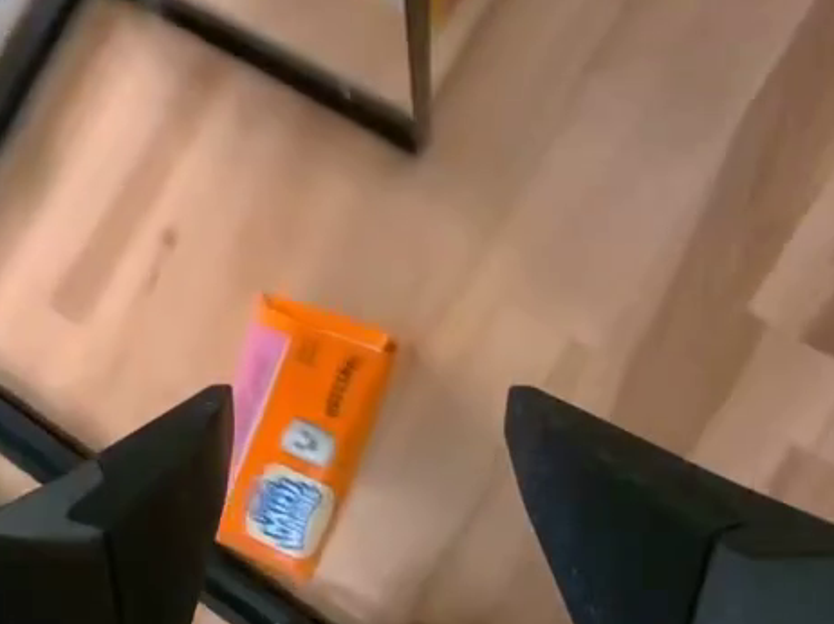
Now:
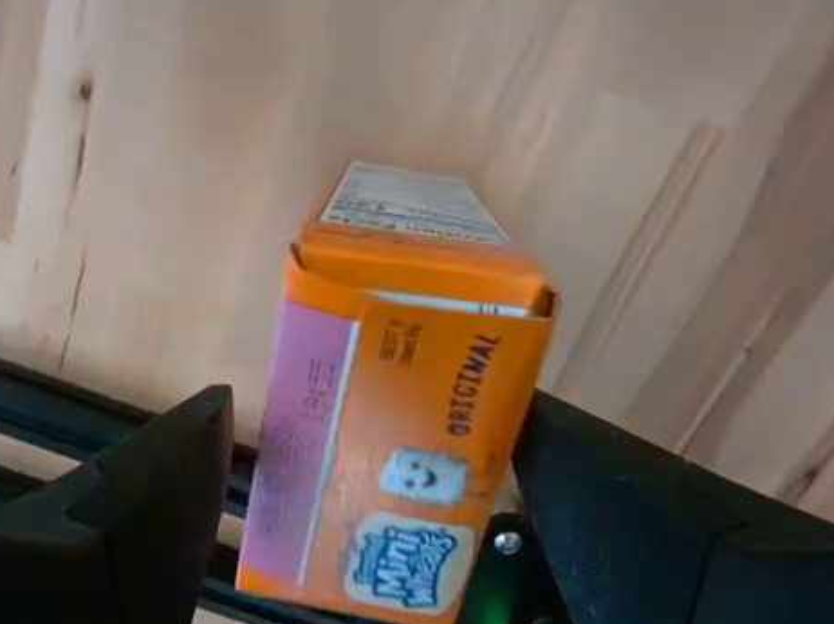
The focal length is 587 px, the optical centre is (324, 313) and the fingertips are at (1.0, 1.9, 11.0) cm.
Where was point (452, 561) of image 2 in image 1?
[317, 513]
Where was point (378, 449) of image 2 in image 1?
[285, 418]
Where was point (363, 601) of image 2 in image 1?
[255, 537]
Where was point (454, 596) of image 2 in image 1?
[315, 543]
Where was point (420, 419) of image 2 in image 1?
[312, 401]
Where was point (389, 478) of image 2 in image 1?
[288, 439]
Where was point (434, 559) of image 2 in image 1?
[306, 509]
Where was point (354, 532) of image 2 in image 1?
[260, 478]
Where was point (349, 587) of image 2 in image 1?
[248, 523]
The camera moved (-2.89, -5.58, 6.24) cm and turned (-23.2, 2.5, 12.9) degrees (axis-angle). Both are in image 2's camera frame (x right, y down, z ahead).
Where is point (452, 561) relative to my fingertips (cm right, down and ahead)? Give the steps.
Same point in image 1: (317, 513)
Lens distortion: small
With the camera's turn undone = (317, 513) rotated by (23.2, -2.5, -12.9) degrees = (309, 269)
Disparity in y = 269 − 561 = -292 px
Pixels from centre = 269 − 313 = -44 px
Depth = (focal length × move down − pixels from centre × move ahead) ÷ disparity = (587 × (-5.58) − (-44) × 6.24) ÷ (-292) = (-3275.46 − (-274.56)) ÷ (-292) = -3000.9 ÷ (-292) = 10.3 cm
Right of the camera = (x − centre x) × depth ÷ focal length = (452 − 324) × 10.3 ÷ 587 = 2.2 cm
Down from the camera = (y − centre y) × depth ÷ focal length = (561 − 313) × 10.3 ÷ 587 = 4.4 cm
Offset = (right, down, depth) − fingertips = (2.2, 4.4, 10.3) − (1.0, 1.9, 11.0) = (1.2, 2.5, -0.7) cm
Between the fingers? no
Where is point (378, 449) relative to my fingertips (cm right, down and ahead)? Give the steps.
Same point in image 1: (285, 418)
Lens distortion: small
With the camera's turn undone = (285, 418) rotated by (23.2, -2.5, -12.9) degrees = (256, 188)
Disparity in y = 188 − 449 = -261 px
Pixels from centre = 188 − 313 = -125 px
Depth = (focal length × move down − pixels from centre × move ahead) ÷ disparity = (587 × (-5.58) − (-125) × 6.24) ÷ (-261) = (-3275.46 − (-780)) ÷ (-261) = -2495.46 ÷ (-261) = 9.6 cm
Right of the camera = (x − centre x) × depth ÷ focal length = (378 − 324) × 9.6 ÷ 587 = 0.9 cm
Down from the camera = (y − centre y) × depth ÷ focal length = (449 − 313) × 9.6 ÷ 587 = 2.2 cm
Offset = (right, down, depth) − fingertips = (0.9, 2.2, 9.6) − (1.0, 1.9, 11.0) = (-0.1, 0.3, -1.4) cm
Between the fingers? yes
